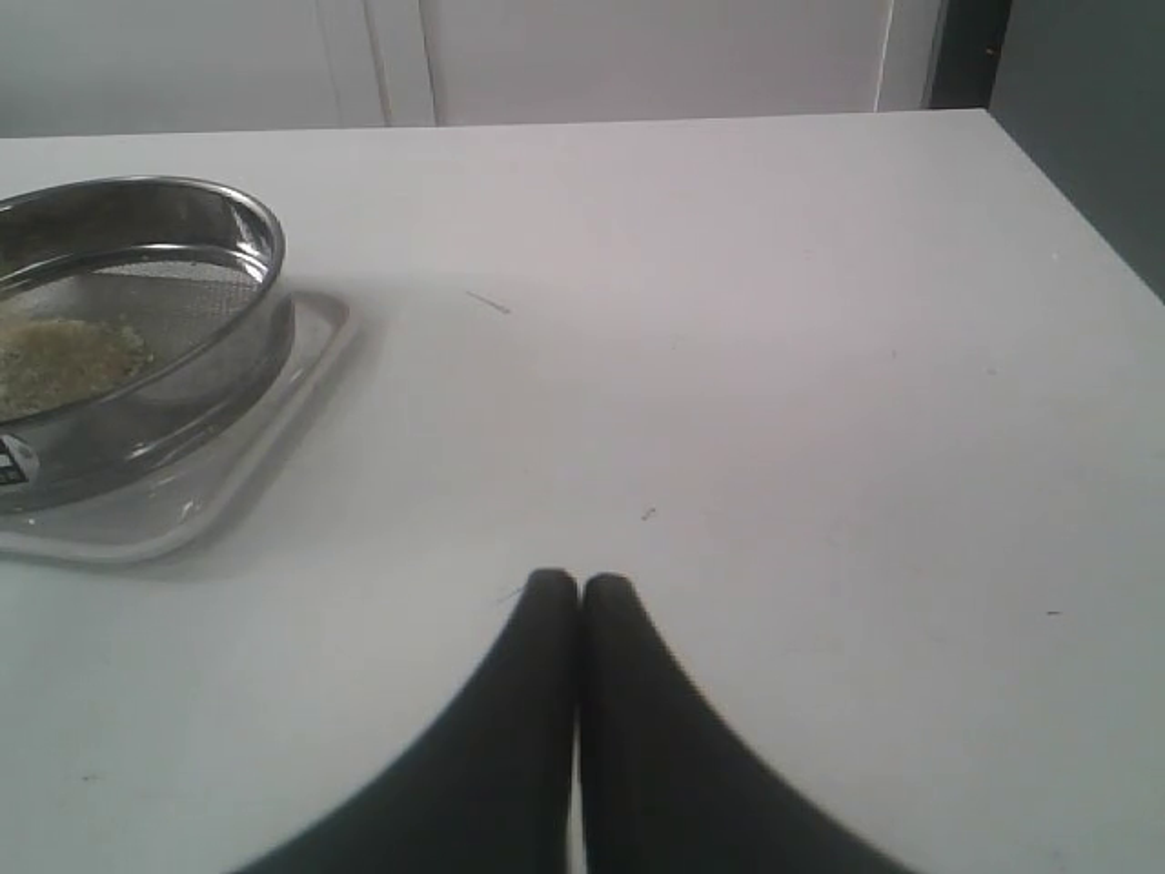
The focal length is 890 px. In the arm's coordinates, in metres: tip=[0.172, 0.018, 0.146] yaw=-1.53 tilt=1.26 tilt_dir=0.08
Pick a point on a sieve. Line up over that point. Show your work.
Sieve: pixel (184, 365)
Where the gripper would land: below the picture
Gap right in the picture ≈ -0.164 m
Gap up in the picture ≈ 0.212 m
Picture right, in the arm's axes = (cos(yaw), sin(yaw)) = (cos(-1.53), sin(-1.53)) = (0.041, -0.999)
Picture up, in the arm's axes = (-sin(yaw), cos(yaw)) = (0.999, 0.041)
Move = gap right × picture right + gap up × picture up = -0.164 × (0.041, -0.999) + 0.212 × (0.999, 0.041) = (0.205, 0.173) m
Target = tip + move = (0.172, 0.018) + (0.205, 0.173) = (0.377, 0.191) m
Length of the move = √(0.205² + 0.173²) = 0.268 m
Lined up to begin with (within 0.02 m)? 0.268 ≥ 0.02, so no
